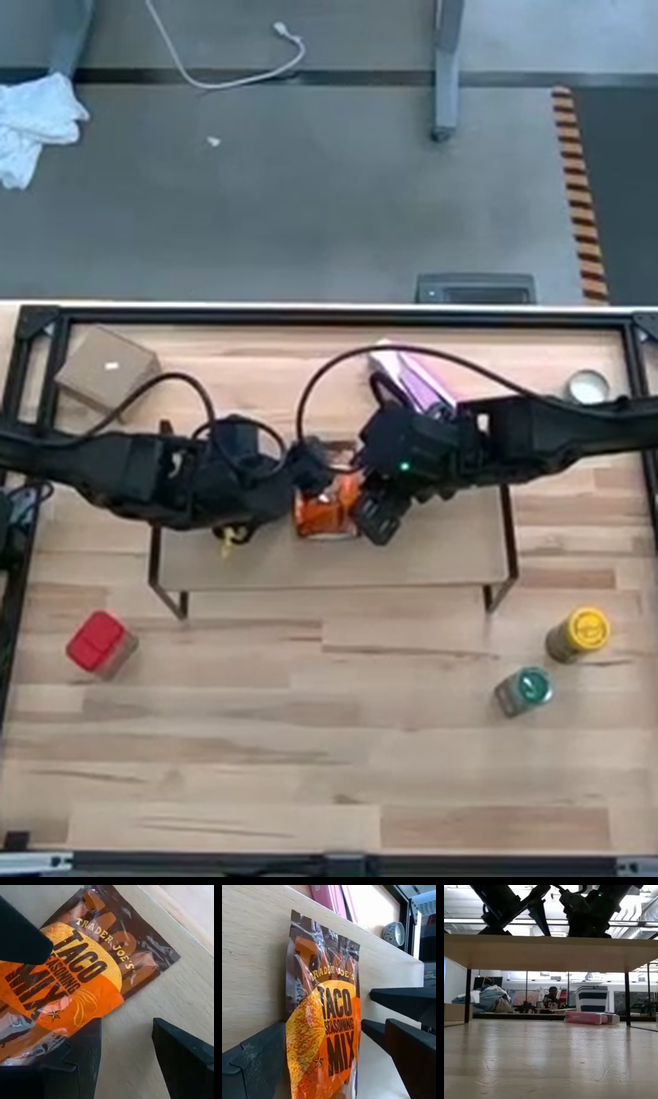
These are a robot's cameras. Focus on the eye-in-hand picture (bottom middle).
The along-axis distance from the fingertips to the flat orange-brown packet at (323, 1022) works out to 6 millimetres.
